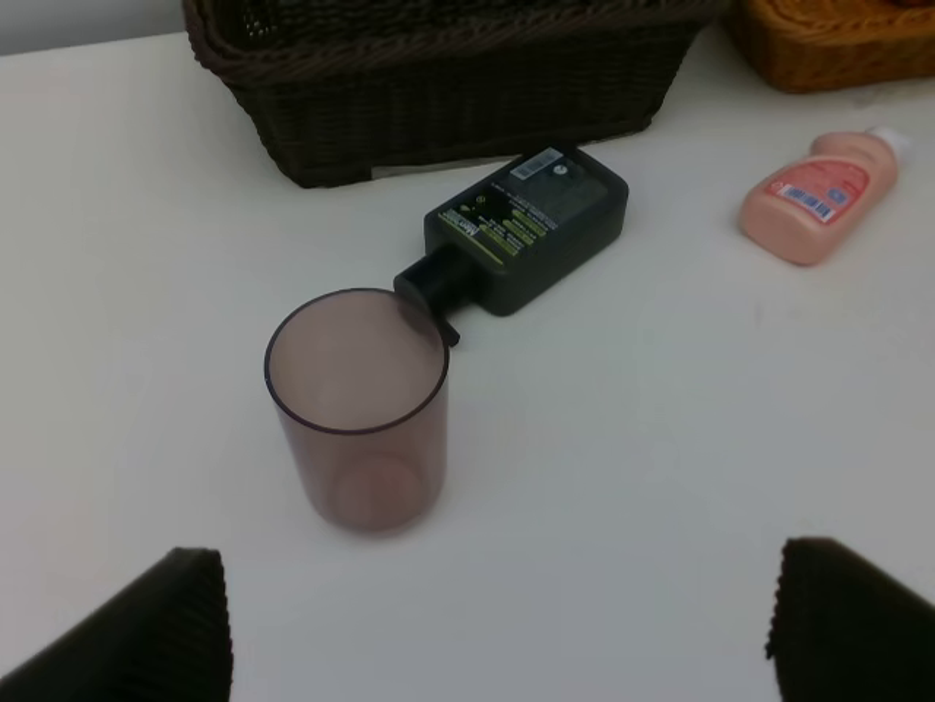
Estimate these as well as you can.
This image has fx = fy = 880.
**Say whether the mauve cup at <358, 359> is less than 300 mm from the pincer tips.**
Yes

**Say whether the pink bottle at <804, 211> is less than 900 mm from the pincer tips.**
Yes

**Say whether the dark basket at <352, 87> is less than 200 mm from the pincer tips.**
No

